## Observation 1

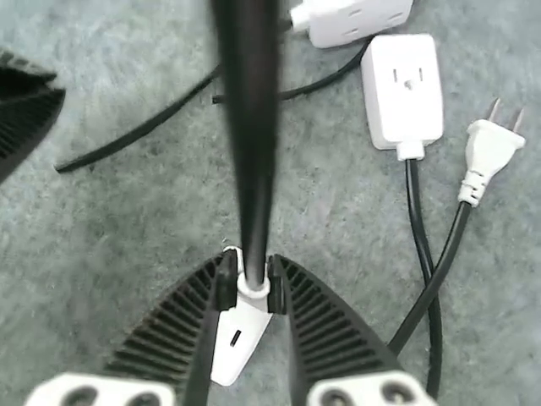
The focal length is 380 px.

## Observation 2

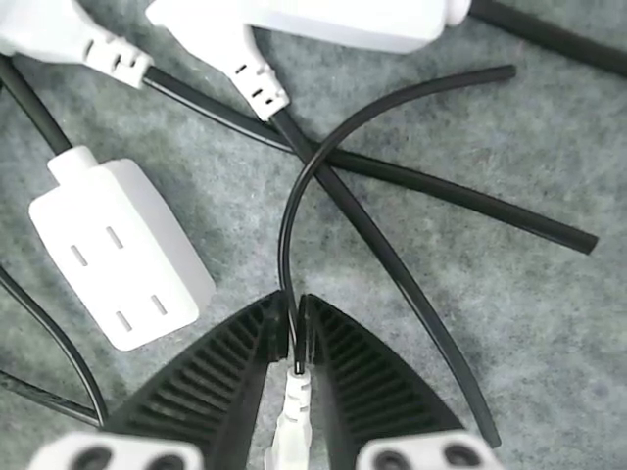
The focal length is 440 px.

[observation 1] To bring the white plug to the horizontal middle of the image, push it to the left.
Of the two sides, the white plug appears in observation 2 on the left.
